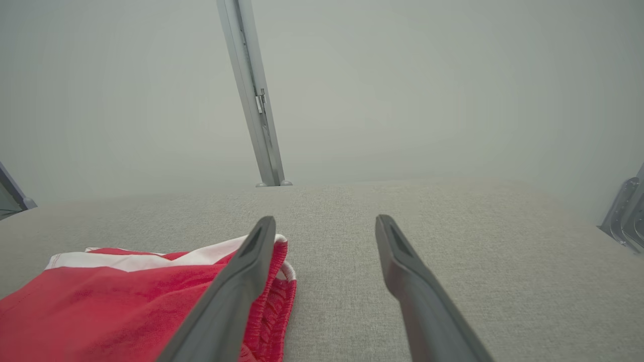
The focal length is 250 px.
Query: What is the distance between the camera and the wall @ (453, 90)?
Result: 56.9 cm.
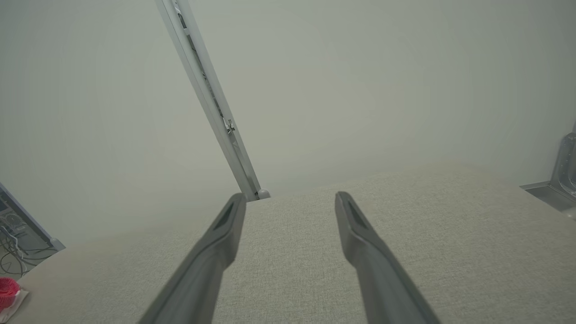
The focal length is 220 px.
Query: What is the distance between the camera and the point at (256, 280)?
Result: 28.1 cm.
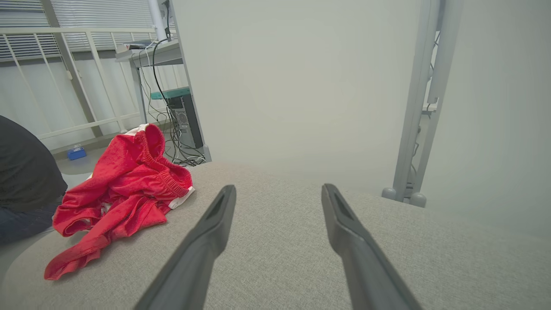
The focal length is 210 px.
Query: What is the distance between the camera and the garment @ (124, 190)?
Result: 36.3 cm.
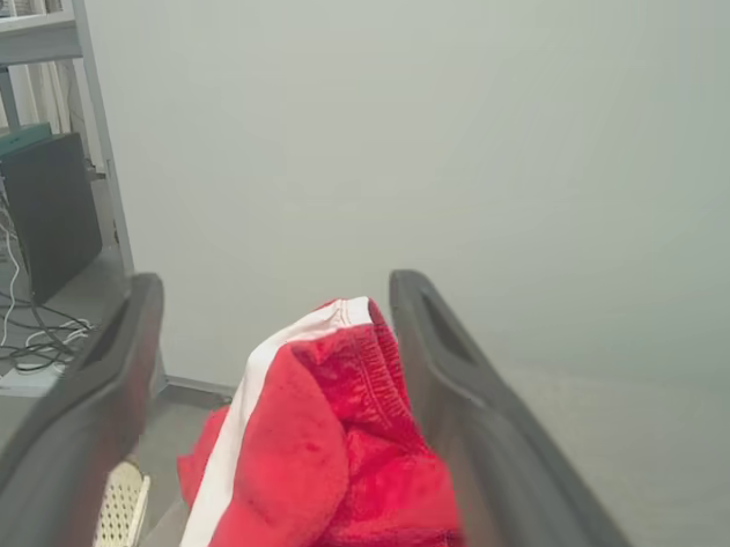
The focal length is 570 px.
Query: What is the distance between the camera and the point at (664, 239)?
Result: 72.6 cm.
